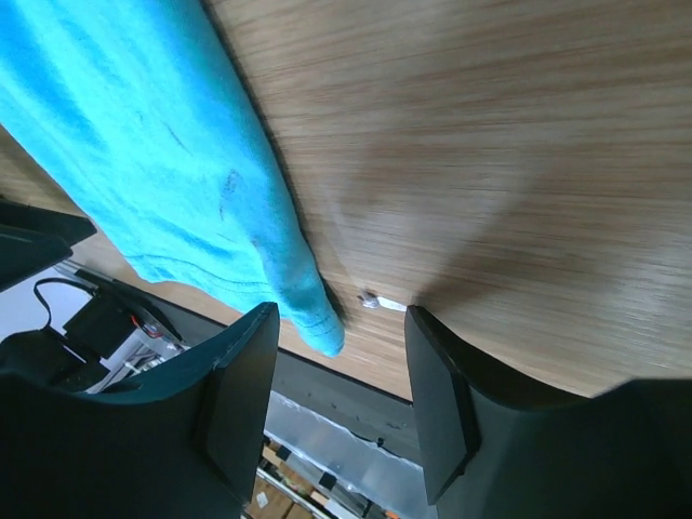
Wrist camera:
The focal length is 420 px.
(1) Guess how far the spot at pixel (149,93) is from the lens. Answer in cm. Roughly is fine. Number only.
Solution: 12
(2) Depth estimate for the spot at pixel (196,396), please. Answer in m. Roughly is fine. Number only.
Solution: 0.07
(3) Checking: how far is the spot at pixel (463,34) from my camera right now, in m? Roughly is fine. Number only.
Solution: 0.07
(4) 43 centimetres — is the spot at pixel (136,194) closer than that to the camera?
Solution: Yes.
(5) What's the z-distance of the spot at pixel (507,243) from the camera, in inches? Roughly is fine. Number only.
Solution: 4
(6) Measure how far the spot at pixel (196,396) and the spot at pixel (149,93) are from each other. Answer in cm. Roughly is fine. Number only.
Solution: 9
